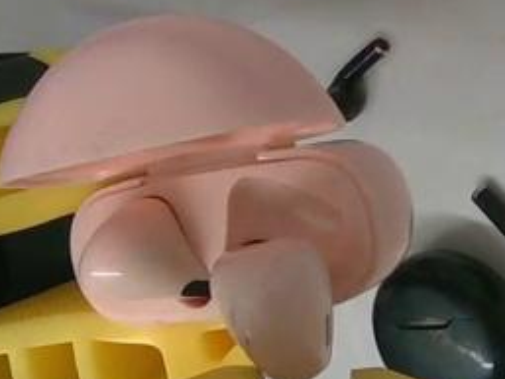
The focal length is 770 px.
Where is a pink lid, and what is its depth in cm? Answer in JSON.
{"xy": [164, 97], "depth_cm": 9.1}
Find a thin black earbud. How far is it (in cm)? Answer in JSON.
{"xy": [354, 67], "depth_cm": 24.6}
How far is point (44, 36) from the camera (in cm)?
39.4
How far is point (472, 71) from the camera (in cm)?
22.2
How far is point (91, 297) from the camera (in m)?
0.102
